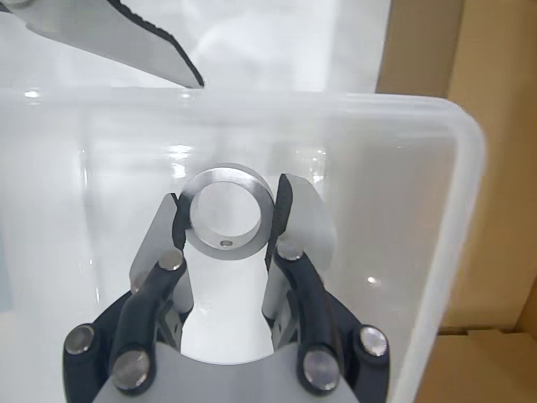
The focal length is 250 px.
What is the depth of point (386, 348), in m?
0.06
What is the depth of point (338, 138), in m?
0.17
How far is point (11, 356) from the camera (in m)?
0.20
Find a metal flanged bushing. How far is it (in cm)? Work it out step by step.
Position in the image: (216, 245)
Opposite edges: (220, 165), (237, 259)
Size in the image = sqrt((237 - 220)**2 + (259 - 165)**2) = 96 px
Physical size ~ 4.8 cm
Depth = focal length * physical size / size in the image = 250 * 4.8 / 96 = 12.5 cm
